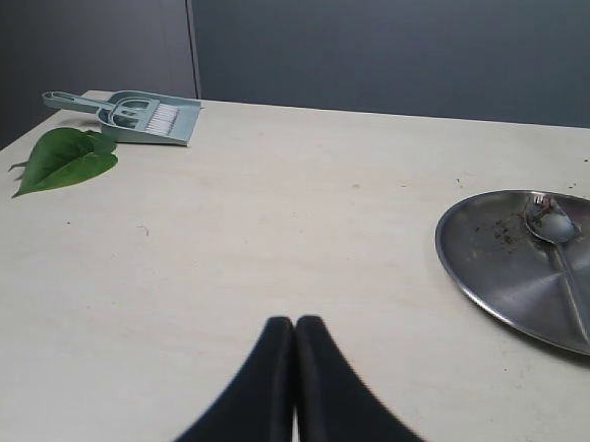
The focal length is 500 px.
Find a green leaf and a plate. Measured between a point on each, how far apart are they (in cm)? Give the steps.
Green leaf: pixel (92, 165), depth ≈ 54.7 cm
Plate: pixel (506, 269), depth ≈ 40.3 cm
Gap across the image ≈ 40.0 cm
Depth gap = 54.7 − 40.3 = 14.4 cm
Distance = √(gap across the image² + depth gap²) = √(40.0² + 14.4²) = 42.5 cm
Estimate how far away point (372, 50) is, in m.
0.911
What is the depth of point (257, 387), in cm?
8.4
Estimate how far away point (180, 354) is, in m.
0.335
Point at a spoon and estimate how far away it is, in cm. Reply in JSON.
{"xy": [548, 223], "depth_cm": 44.4}
